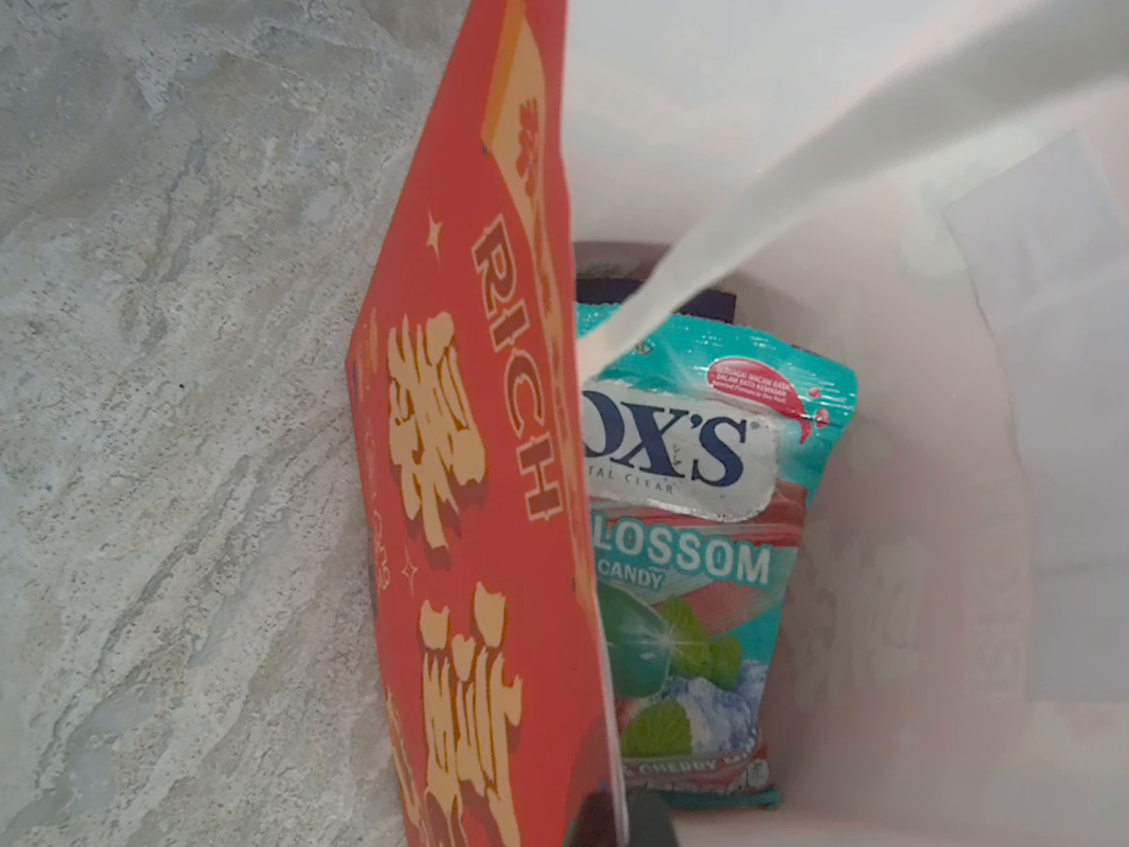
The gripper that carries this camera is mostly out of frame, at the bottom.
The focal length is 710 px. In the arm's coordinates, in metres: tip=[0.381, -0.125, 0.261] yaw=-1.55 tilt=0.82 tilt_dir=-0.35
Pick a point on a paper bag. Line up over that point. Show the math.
Paper bag: pixel (743, 24)
Where the gripper would land: (419, 703)
Error right in the picture ≈ 0.021 m
Error up in the picture ≈ 0.123 m
Picture right, in the arm's axes = (cos(yaw), sin(yaw)) = (cos(-1.55), sin(-1.55)) = (0.021, -1.000)
Picture up, in the arm's axes = (-sin(yaw), cos(yaw)) = (1.000, 0.021)
Move = error right × picture right + error up × picture up = 0.021 × (0.021, -1.000) + 0.123 × (1.000, 0.021) = (0.123, -0.018) m
Target = tip + move = (0.381, -0.125) + (0.123, -0.018) = (0.504, -0.143) m
Length of the move = √(0.123² + (-0.018)²) = 0.124 m
Already lined up (within 0.02 m)? 0.124 ≥ 0.02, so no
